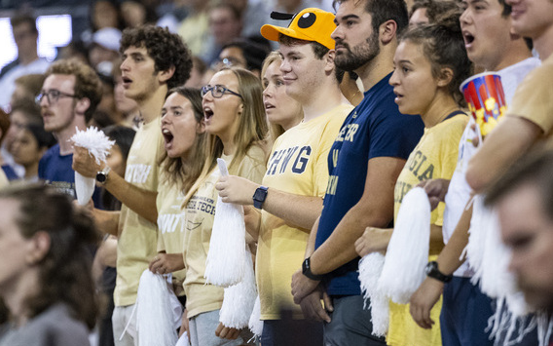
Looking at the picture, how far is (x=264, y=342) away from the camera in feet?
28.0

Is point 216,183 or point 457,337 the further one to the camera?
point 216,183

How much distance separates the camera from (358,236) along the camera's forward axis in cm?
781

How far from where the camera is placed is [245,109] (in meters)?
10.0

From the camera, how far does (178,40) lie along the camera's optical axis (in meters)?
12.2

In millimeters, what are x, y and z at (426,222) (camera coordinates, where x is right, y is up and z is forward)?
(534, -176, 6745)

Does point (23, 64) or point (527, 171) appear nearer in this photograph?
point (527, 171)

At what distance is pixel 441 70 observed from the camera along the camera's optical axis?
7.69 metres

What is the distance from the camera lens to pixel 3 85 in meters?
20.0

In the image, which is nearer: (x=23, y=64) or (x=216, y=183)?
(x=216, y=183)

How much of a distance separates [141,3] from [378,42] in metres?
13.1

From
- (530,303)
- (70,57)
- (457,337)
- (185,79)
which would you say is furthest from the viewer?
(70,57)

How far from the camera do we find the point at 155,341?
9.92 metres

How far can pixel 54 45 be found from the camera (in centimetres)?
2341

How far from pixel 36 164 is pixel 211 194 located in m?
5.02

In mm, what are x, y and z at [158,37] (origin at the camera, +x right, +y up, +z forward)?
(-753, 861, 12089)

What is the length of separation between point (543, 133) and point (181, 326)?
442cm

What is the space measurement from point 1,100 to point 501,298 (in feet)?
46.5

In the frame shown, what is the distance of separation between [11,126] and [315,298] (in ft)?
24.7

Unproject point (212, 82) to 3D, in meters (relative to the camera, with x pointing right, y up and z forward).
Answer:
(-0.34, 0.48, 10.11)

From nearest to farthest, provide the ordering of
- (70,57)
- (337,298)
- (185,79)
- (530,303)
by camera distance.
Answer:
1. (530,303)
2. (337,298)
3. (185,79)
4. (70,57)

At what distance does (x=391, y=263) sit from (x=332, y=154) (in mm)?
1663

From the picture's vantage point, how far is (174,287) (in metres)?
10.7
